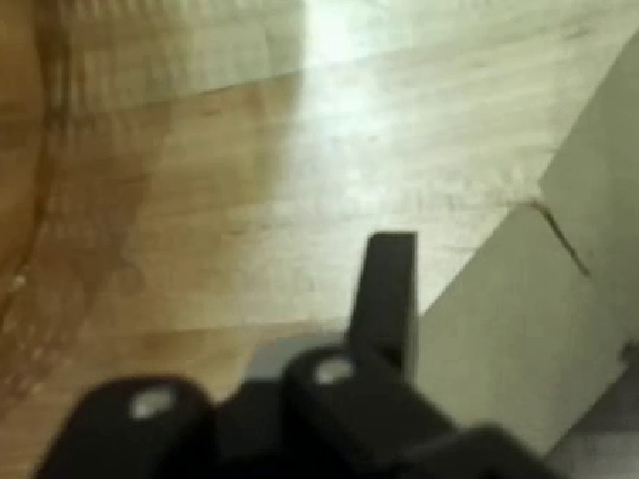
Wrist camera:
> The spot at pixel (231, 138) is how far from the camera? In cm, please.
From where the picture was taken, the spot at pixel (231, 138) is about 24.0 cm away.
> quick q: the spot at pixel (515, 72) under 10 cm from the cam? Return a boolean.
false
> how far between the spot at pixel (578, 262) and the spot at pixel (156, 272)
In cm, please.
The vector from the spot at pixel (578, 262) to the spot at pixel (156, 272) has a length of 11.5 cm.
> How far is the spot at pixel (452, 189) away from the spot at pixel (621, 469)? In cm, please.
The spot at pixel (621, 469) lies at a distance from the spot at pixel (452, 189) of about 6.6 cm.
